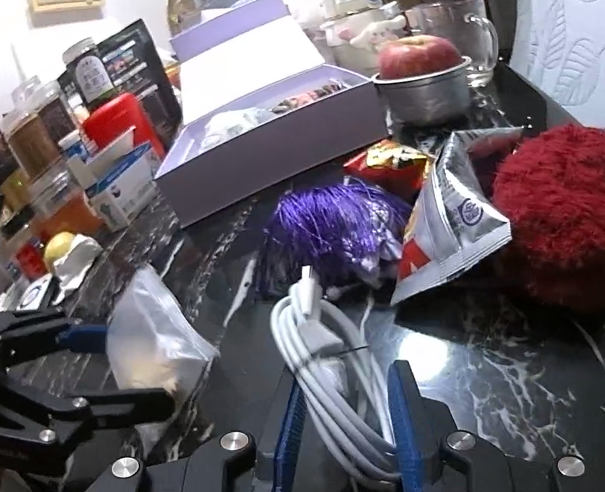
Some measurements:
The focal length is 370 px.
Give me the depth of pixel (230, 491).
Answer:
About 0.063 metres.
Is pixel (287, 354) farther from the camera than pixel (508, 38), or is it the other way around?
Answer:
Pixel (508, 38).
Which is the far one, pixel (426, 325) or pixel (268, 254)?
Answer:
Pixel (268, 254).
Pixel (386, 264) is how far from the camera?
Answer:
About 0.175 metres.
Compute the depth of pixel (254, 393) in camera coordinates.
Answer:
About 0.164 metres.
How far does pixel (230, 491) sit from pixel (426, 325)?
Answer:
About 0.117 metres.
